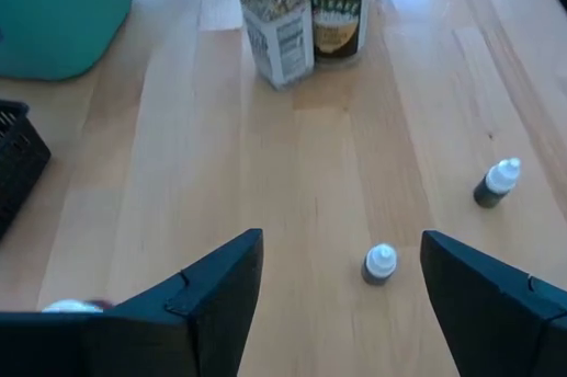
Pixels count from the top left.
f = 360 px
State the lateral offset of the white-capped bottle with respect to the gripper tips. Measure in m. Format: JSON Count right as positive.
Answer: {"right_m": 0.032}
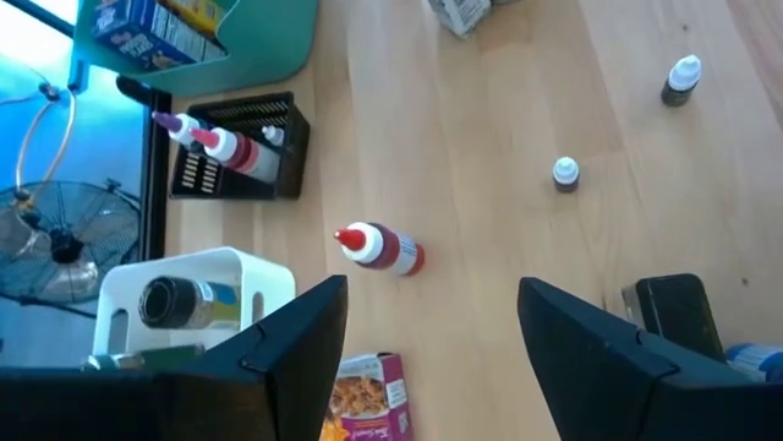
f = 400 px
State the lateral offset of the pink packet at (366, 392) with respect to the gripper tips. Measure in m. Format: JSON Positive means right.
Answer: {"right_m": -0.033}
